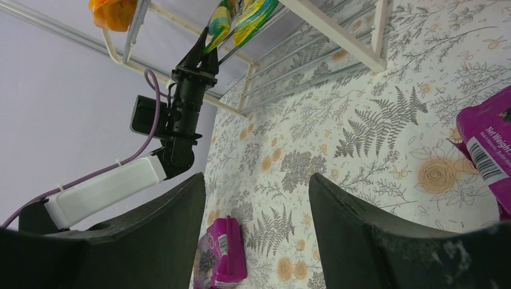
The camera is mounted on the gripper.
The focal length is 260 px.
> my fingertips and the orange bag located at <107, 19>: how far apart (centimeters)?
44.5cm.
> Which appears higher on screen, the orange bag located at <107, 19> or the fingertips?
The orange bag located at <107, 19>.
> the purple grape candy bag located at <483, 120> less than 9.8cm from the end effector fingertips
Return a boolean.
False
